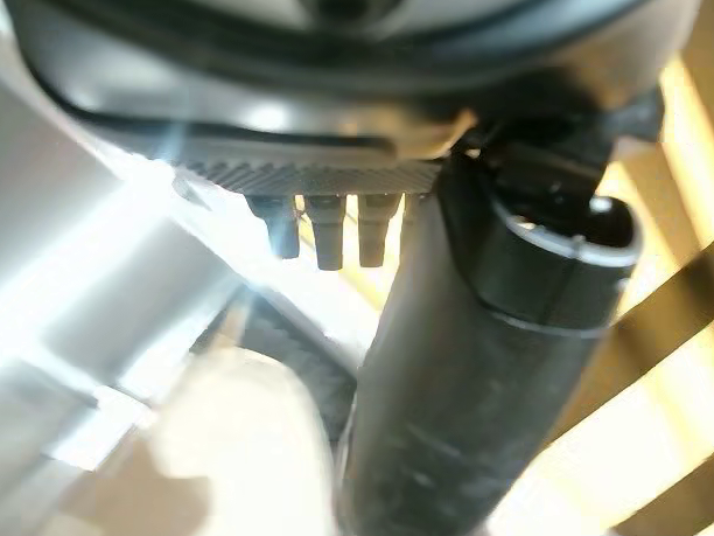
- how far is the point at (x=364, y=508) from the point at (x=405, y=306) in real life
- About 2.0 in.
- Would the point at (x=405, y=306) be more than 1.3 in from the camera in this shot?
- Yep.
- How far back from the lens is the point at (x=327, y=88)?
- About 1.8 in.
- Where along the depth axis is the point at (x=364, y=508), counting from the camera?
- About 3.1 in.
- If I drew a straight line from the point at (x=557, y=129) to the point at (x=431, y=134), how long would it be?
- About 0.7 in.
